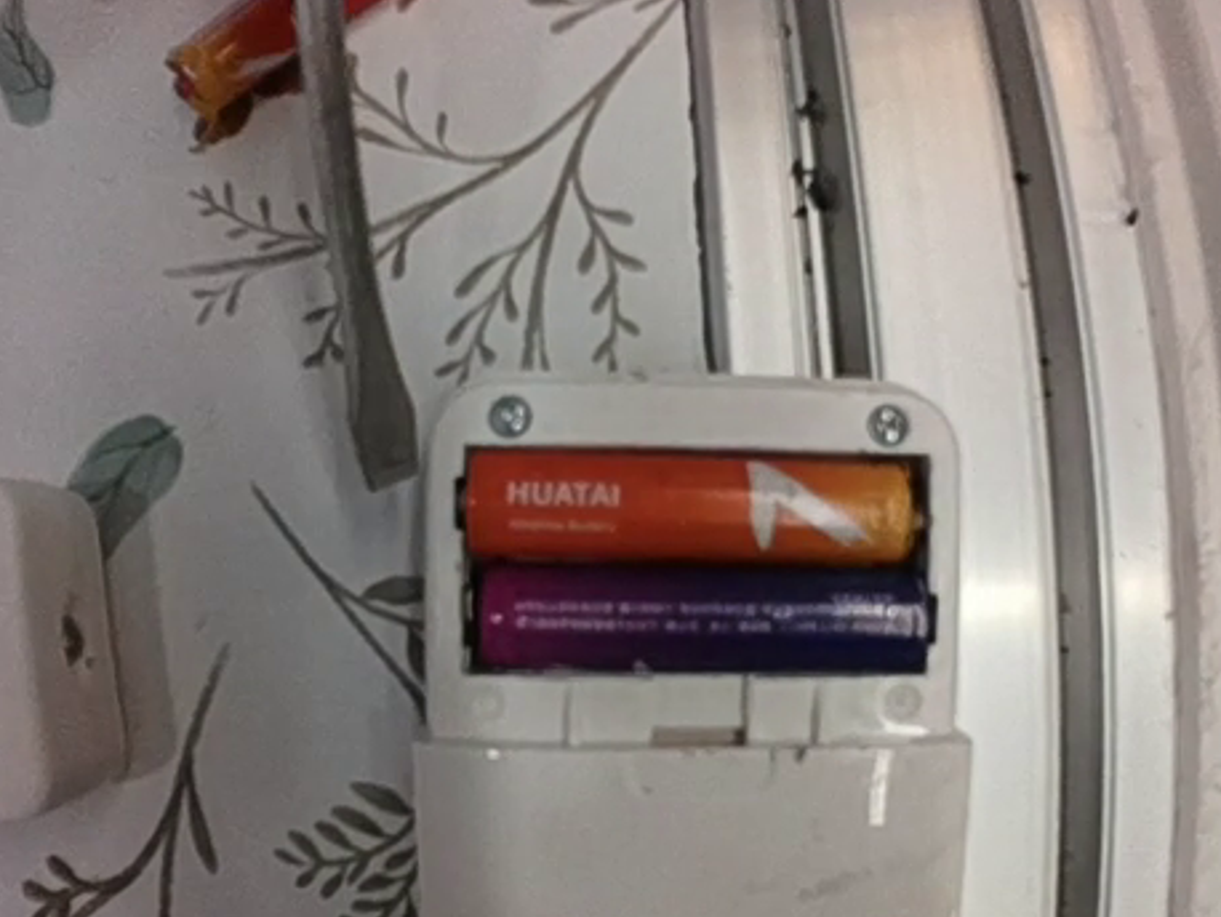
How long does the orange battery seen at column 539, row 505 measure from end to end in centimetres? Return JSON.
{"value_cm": 4.3}

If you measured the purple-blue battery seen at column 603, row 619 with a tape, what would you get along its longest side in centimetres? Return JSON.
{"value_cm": 4.3}

